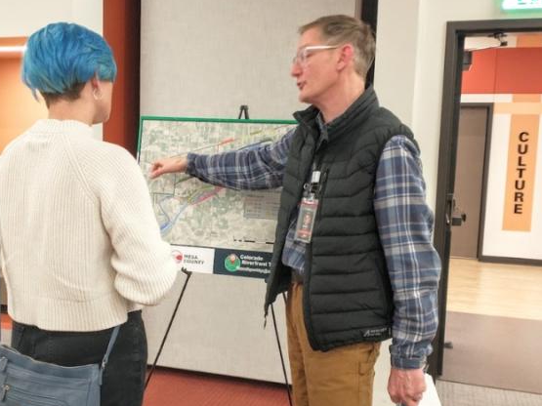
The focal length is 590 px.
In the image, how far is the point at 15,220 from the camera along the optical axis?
4.19 feet

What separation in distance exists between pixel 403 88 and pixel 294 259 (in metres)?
1.39

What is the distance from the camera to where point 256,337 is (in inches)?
133

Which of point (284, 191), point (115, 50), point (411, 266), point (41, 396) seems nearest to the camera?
point (41, 396)

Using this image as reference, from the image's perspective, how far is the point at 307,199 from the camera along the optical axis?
5.60 feet

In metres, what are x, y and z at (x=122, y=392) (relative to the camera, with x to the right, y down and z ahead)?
(-0.35, 0.45, 1.35)

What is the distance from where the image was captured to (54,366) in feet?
4.12

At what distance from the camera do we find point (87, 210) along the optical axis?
122cm

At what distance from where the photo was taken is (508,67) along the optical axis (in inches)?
306

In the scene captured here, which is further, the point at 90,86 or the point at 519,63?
the point at 519,63

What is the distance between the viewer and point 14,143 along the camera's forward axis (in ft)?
4.28

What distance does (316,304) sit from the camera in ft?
5.17

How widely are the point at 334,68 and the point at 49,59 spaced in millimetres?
797

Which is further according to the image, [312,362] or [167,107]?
[167,107]

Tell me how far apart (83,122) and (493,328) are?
15.0ft

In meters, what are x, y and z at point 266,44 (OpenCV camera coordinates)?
(-0.03, -0.87, 3.25)

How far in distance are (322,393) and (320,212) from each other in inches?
20.0

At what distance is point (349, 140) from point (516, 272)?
21.5 feet

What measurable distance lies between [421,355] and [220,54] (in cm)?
222

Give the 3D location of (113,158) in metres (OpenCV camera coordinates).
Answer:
(-0.33, -0.09, 1.24)

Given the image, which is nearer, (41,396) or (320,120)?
(41,396)

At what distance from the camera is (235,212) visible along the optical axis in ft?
7.99

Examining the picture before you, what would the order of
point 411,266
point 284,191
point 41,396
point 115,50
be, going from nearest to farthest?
point 41,396 < point 411,266 < point 284,191 < point 115,50
